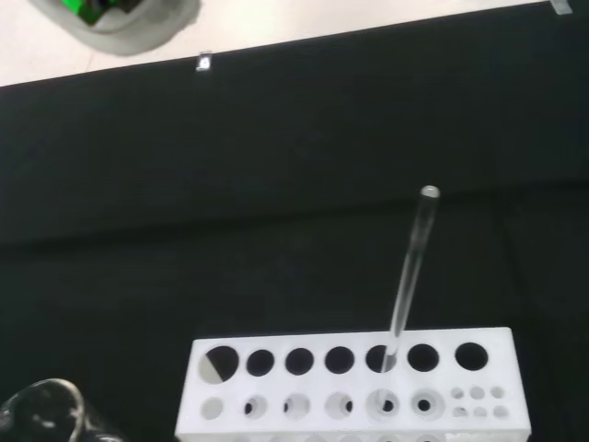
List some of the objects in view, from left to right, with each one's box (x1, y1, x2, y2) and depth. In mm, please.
white test tube rack: [176, 328, 531, 442], 365 mm
glass stirring rod: [381, 186, 440, 373], 264 mm

